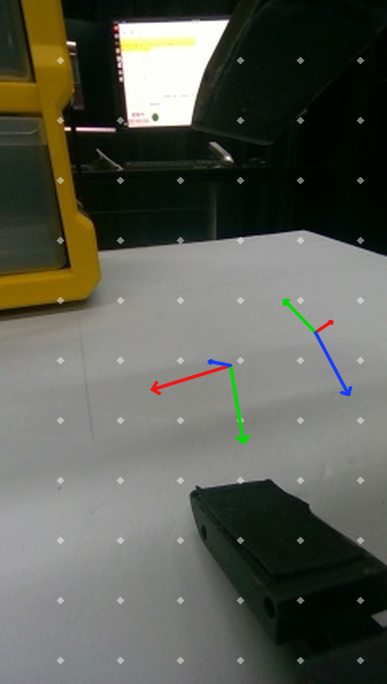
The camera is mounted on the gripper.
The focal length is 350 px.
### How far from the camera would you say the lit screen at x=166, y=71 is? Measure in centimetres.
139.2

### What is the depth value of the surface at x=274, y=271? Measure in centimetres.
28.7

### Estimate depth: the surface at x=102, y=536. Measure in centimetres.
8.9

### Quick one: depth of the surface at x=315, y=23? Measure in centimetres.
6.4

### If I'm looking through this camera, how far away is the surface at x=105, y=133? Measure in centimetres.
142.9

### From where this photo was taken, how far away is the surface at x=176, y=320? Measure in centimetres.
20.8

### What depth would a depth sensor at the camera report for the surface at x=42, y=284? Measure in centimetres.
20.6

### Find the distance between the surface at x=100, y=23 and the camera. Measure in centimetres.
127.9

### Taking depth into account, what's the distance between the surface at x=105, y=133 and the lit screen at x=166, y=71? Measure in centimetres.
34.1

